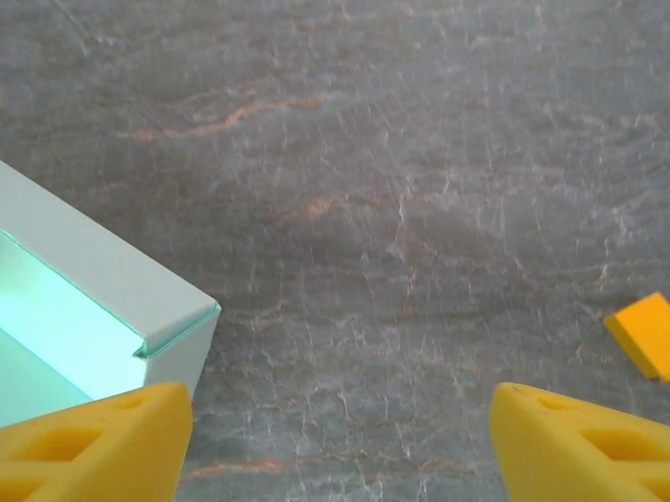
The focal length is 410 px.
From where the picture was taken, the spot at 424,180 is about 0.30 metres away.
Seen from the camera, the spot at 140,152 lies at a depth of 0.33 metres.
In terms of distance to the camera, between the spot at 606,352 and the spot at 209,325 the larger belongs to the spot at 606,352.
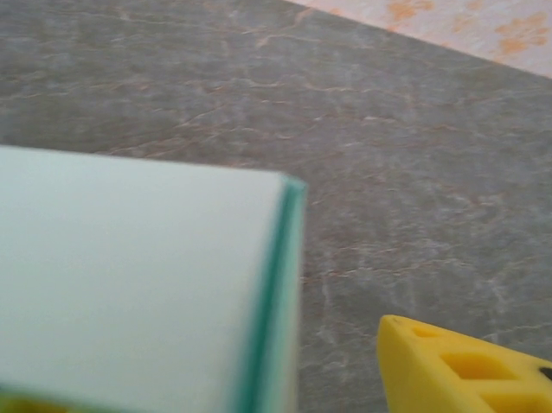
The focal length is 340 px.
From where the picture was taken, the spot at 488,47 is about 0.41 metres away.
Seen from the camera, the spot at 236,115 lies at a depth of 0.31 metres.
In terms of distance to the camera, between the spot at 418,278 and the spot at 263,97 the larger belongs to the spot at 263,97.
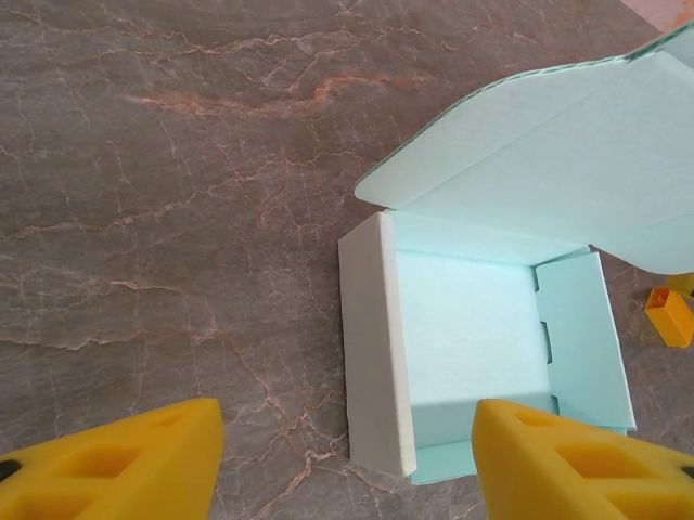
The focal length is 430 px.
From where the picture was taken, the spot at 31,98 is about 0.16 metres away.
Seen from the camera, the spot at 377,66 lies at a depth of 0.26 metres.
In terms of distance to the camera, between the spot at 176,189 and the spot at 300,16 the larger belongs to the spot at 300,16.
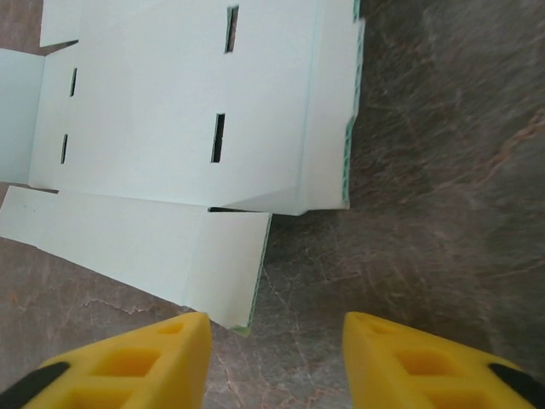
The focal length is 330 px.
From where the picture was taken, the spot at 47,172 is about 0.23 metres away.
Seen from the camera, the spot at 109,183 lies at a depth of 0.18 metres.
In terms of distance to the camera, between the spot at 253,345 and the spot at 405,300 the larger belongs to the spot at 253,345.
